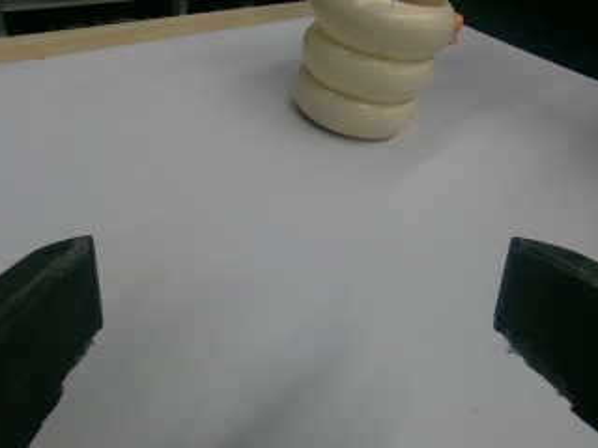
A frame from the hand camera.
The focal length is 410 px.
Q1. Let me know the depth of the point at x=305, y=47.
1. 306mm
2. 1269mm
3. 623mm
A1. 1. 306mm

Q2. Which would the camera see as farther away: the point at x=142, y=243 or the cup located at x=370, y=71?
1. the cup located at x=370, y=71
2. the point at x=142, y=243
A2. 1. the cup located at x=370, y=71

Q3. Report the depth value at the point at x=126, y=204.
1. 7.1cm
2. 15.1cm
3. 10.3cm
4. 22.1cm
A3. 4. 22.1cm

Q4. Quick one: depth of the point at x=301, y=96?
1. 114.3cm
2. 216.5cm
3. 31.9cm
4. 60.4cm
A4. 3. 31.9cm

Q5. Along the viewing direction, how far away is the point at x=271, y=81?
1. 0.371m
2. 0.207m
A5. 1. 0.371m

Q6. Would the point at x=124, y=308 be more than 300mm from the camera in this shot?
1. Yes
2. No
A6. 2. No

